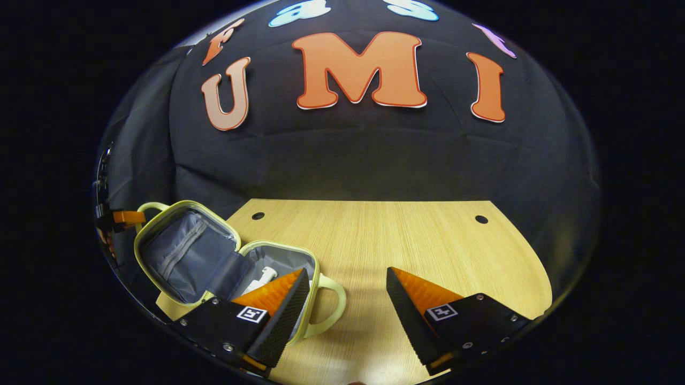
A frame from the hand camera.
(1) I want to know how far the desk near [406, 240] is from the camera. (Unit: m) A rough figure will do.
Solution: About 0.45 meters.
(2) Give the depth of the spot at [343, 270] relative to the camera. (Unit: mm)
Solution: It's roughly 372 millimeters from the lens.
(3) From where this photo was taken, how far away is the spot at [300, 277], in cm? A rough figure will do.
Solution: It's roughly 13 centimeters from the lens.
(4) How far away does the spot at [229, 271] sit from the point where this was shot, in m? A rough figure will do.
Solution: I'd estimate 0.29 meters.
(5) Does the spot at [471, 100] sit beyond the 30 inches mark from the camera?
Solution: No.
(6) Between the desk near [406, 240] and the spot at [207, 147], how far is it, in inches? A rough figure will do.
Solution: Roughly 33 inches in a straight line.
